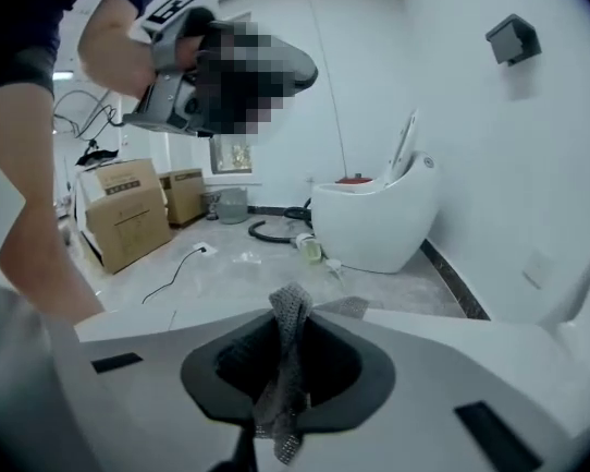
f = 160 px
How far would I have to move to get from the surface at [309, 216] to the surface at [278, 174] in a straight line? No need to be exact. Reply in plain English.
Straight-line distance, the surface at [309, 216] to the surface at [278, 174]: 57 centimetres.
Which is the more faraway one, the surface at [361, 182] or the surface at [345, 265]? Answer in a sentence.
Of the surface at [361, 182] and the surface at [345, 265], the more remote from the camera is the surface at [361, 182].
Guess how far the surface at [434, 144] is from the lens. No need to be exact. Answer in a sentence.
The camera sees the surface at [434, 144] at a depth of 87 centimetres.
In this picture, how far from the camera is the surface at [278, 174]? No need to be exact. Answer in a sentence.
By my estimate, the surface at [278, 174] is 166 centimetres from the camera.
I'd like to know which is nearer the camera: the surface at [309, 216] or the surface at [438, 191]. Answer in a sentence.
Out of the surface at [309, 216] and the surface at [438, 191], closest to the camera is the surface at [438, 191].
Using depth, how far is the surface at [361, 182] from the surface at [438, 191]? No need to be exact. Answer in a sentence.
The Euclidean distance from the surface at [361, 182] to the surface at [438, 191] measures 63 centimetres.
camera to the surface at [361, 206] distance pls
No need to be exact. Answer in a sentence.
From the lens, the surface at [361, 206] is about 73 centimetres away.
